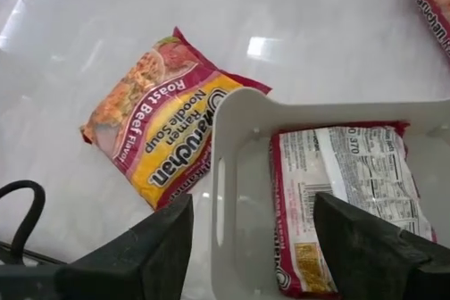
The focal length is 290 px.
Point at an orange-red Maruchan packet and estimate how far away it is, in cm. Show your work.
Position in the image: (147, 127)
Edge pixels: (122, 172), (215, 67)
Apparent size = √((215 - 122)² + (172 - 67)²) = 140 px
True size ≈ 11.9 cm
Depth = focal length · true size / apparent size = 290 · 11.9 / 140 = 24.6 cm
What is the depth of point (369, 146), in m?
0.213
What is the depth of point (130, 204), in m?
0.255
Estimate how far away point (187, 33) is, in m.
0.296
